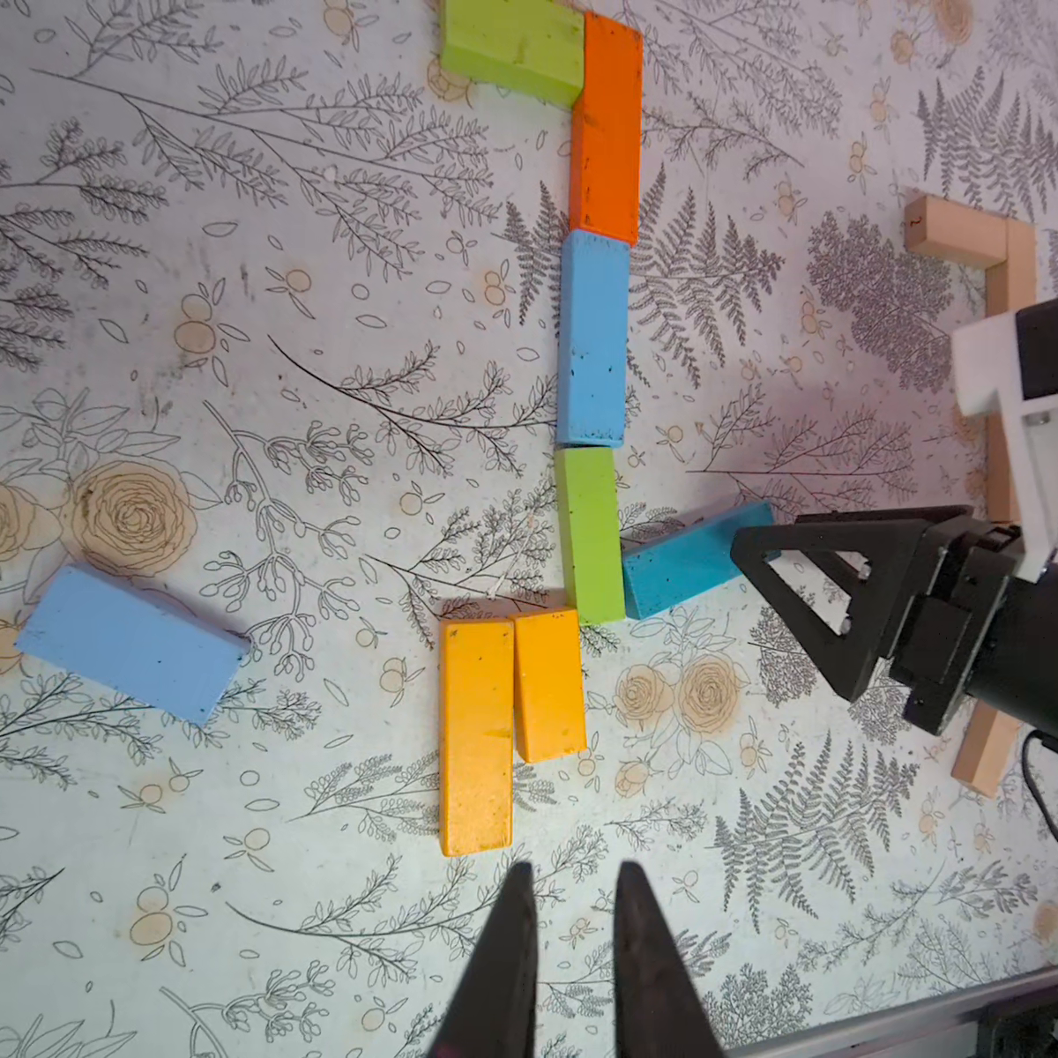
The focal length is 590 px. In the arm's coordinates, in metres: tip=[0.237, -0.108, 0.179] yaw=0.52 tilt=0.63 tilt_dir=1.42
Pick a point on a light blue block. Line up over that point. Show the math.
Light blue block: pixel (676, 567)
Going straight down, the gripper lands at: (416, 681)
Error right in the image ≈ 0.117 m
Error up in the image ≈ 0.044 m
Image right, in the arm's axes = (cos(yaw), sin(yaw)) = (cos(0.52), sin(0.52)) = (0.868, 0.497)
Image up, in the arm's axes = (-sin(yaw), cos(yaw)) = (-0.497, 0.868)
Move = error right × image right + error up × image up = 0.117 × (0.868, 0.497) + 0.044 × (-0.497, 0.868) = (0.080, 0.096) m
Goal = tip + move = (0.237, -0.108) + (0.080, 0.096) = (0.317, -0.012) m
Distance to move = √(0.080² + 0.096²) = 0.125 m
Lined up before moving (within 0.02 m)? 0.125 ≥ 0.02, so no
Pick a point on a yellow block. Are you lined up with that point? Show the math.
Yellow block: pixel (476, 644)
Going straight down, the gripper lands at: (416, 681)
Error right in the image ≈ 0.021 m
Error up in the image ≈ 0.014 m
Image right, in the arm's axes = (cos(yaw), sin(yaw)) = (cos(0.52), sin(0.52)) = (0.868, 0.497)
Image up, in the arm's axes = (-sin(yaw), cos(yaw)) = (-0.497, 0.868)
Move = error right × image right + error up × image up = 0.021 × (0.868, 0.497) + 0.014 × (-0.497, 0.868) = (0.011, 0.023) m
Goal = tip + move = (0.237, -0.108) + (0.011, 0.023) = (0.248, -0.085) m
Distance to move = √(0.011² + 0.023²) = 0.025 m
Lined up (within 0.02 m)? 0.025 ≥ 0.02, so no
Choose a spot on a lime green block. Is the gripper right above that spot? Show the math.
Lime green block: pixel (511, 41)
Going straight down, the gripper lands at: (416, 681)
Error right in the image ≈ 0.035 m
Error up in the image ≈ 0.248 m
Image right, in the arm's axes = (cos(yaw), sin(yaw)) = (cos(0.52), sin(0.52)) = (0.868, 0.497)
Image up, in the arm's axes = (-sin(yaw), cos(yaw)) = (-0.497, 0.868)
Move = error right × image right + error up × image up = 0.035 × (0.868, 0.497) + 0.248 × (-0.497, 0.868) = (-0.093, 0.233) m
Goal = tip + move = (0.237, -0.108) + (-0.093, 0.233) = (0.144, 0.125) m
Distance to move = √((-0.093)² + 0.233²) = 0.251 m
Lined up (within 0.02 m)? 0.251 ≥ 0.02, so no
